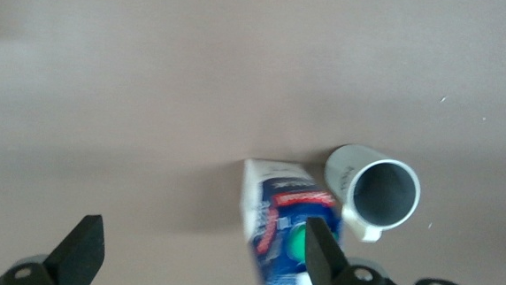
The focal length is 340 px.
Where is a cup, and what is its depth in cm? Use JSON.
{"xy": [375, 187], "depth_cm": 46.6}
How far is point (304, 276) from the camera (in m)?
0.283
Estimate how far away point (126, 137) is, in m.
0.471
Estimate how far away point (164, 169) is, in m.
0.477
